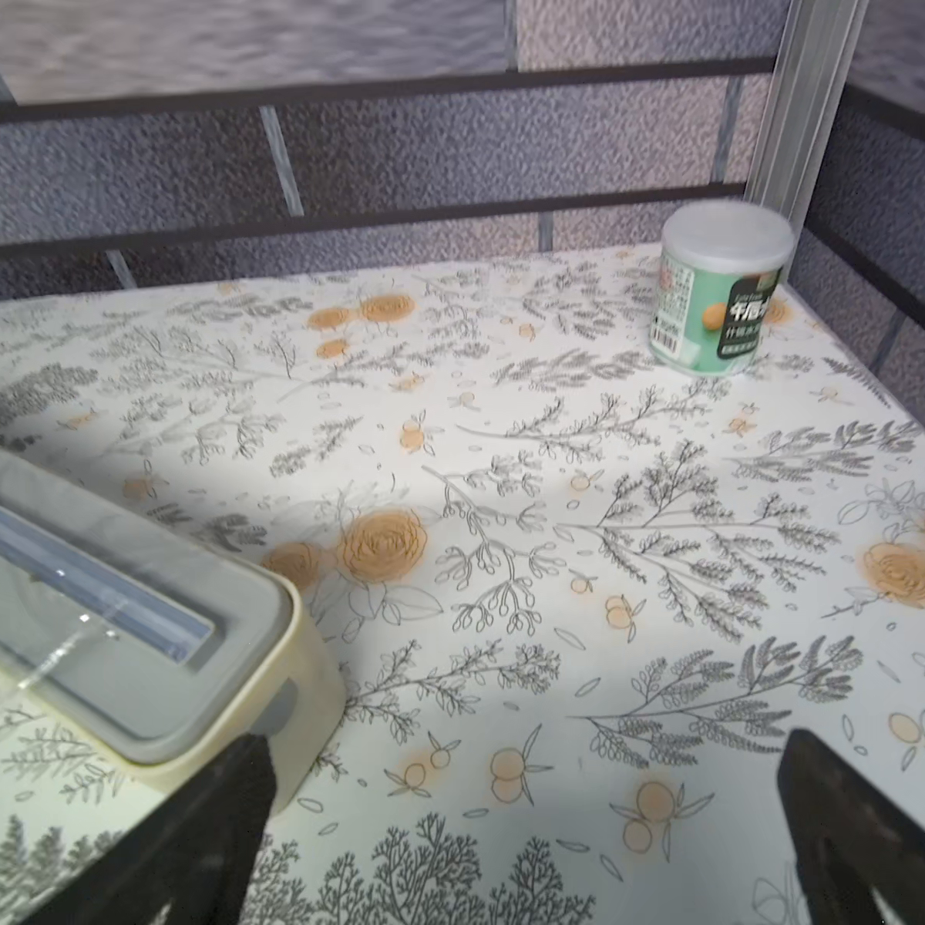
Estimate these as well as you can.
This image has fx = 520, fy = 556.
Would cropping away the right half of this picture keep the white-lidded jar in view?
A: no
B: yes
=> A
Would turning the camera right reduce the error in centring the white-lidded jar?
A: yes
B: no
=> A
